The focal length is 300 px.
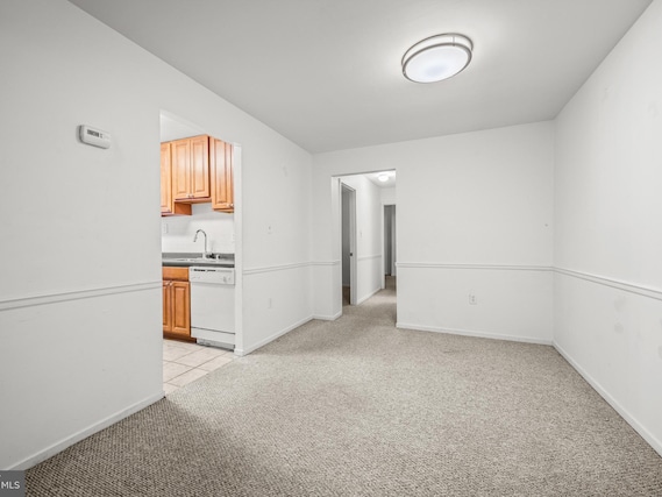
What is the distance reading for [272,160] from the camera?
11.6ft

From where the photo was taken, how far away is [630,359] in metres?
1.97

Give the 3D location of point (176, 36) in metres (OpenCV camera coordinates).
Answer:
(-1.00, -1.36, 1.89)

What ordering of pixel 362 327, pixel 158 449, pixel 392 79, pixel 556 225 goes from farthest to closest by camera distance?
pixel 362 327
pixel 556 225
pixel 392 79
pixel 158 449

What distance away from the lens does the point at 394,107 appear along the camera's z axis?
9.89 ft

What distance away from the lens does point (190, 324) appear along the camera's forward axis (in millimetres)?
3328

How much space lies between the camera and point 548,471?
59.3 inches

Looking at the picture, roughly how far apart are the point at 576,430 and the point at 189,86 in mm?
3563

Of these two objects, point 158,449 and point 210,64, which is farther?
point 210,64

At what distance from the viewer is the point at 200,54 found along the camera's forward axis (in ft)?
6.84

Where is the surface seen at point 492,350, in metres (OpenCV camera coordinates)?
(1.68, 1.07, 3.24)

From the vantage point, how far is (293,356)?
118 inches

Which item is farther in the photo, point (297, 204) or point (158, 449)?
point (297, 204)

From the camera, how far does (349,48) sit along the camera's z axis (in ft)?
6.82

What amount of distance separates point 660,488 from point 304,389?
1907 millimetres

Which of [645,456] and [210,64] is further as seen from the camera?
[210,64]

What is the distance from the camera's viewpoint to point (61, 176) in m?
1.55

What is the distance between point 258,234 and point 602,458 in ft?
9.85

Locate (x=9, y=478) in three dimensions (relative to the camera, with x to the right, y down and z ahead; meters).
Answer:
(-1.48, 1.06, 1.31)

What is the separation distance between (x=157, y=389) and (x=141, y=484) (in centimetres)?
84

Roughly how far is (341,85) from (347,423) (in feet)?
8.42

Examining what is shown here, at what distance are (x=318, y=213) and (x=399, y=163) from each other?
1.32 metres

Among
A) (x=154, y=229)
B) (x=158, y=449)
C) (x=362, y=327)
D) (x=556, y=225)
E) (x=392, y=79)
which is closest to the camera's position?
(x=158, y=449)
